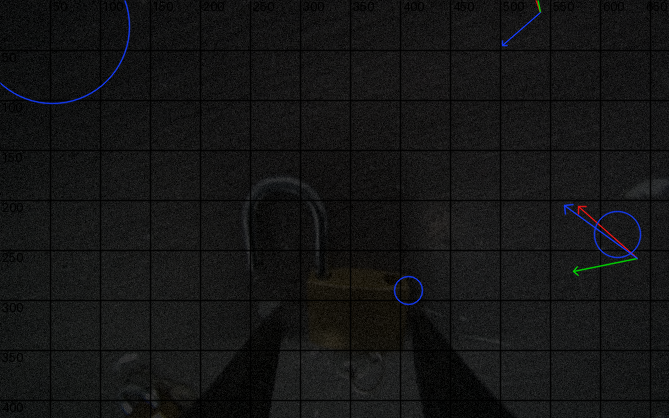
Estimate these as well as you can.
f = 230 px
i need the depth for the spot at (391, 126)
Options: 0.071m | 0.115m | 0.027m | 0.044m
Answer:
0.071m
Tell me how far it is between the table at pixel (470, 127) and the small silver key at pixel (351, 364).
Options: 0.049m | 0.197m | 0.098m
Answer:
0.098m
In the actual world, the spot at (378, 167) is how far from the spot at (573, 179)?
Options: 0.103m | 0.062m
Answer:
0.062m
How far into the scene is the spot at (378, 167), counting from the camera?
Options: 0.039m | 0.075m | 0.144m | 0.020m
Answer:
0.075m
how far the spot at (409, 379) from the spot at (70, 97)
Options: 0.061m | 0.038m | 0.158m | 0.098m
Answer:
0.158m
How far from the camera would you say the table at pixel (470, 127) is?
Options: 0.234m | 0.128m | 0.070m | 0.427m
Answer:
0.070m
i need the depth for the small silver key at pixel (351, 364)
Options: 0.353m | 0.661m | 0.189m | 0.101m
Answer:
0.101m
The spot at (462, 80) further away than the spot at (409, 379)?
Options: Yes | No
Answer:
No
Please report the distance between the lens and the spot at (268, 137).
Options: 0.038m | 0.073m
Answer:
0.073m
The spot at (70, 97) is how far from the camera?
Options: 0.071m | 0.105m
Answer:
0.071m
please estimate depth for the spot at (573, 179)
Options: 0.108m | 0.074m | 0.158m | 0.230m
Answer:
0.074m
